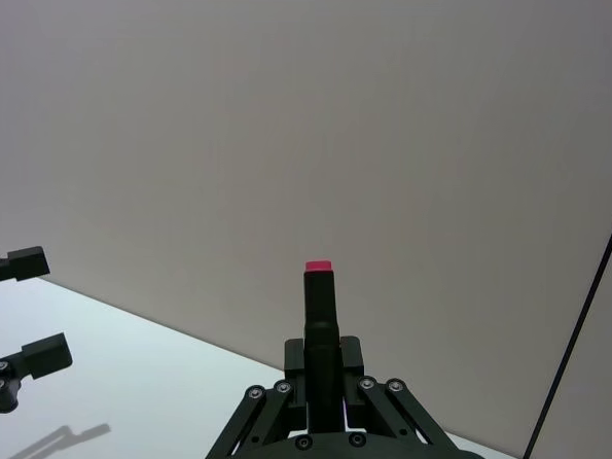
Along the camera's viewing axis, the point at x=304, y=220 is 36 centimetres out.
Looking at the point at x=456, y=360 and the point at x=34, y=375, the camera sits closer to the point at x=34, y=375.
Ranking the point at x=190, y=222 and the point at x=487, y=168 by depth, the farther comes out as the point at x=190, y=222.
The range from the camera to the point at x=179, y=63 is 36 centimetres.
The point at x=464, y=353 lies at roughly 34 centimetres from the camera.
